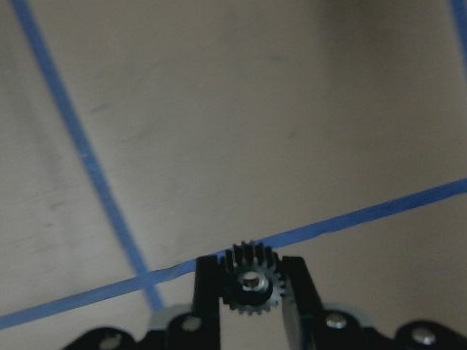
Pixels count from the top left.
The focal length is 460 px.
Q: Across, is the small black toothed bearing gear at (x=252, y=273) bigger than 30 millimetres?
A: no
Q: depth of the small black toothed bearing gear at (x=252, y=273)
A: 14 centimetres
